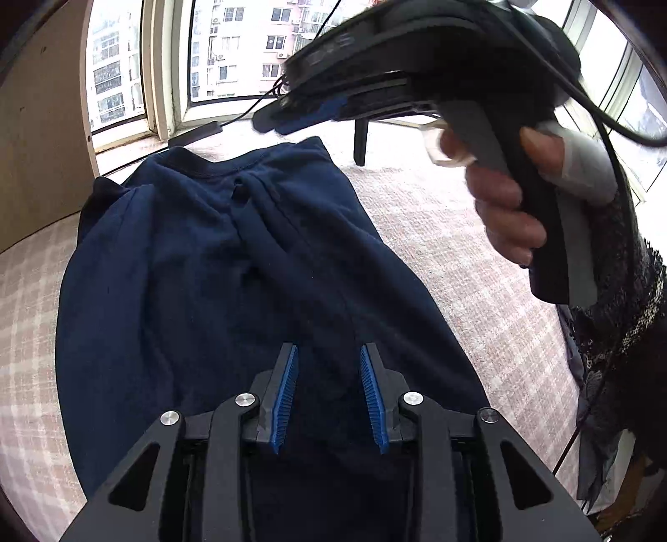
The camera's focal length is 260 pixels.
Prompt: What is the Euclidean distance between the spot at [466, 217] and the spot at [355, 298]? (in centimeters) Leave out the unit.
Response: 22.2

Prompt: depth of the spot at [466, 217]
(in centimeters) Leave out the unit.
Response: 28.9

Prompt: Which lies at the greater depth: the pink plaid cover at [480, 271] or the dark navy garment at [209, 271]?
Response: pink plaid cover

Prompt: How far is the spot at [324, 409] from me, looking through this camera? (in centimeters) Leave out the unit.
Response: 13.2

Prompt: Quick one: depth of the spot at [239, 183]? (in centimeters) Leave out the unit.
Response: 20.5

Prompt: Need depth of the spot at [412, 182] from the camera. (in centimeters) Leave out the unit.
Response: 30.1

